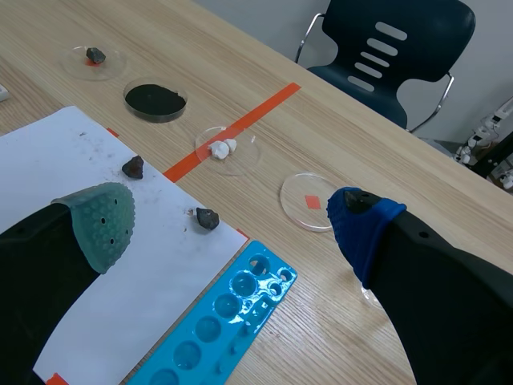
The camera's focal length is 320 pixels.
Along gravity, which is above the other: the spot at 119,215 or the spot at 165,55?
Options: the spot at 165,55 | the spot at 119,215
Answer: the spot at 119,215
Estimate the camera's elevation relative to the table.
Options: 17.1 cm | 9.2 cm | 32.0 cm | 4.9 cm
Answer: 32.0 cm
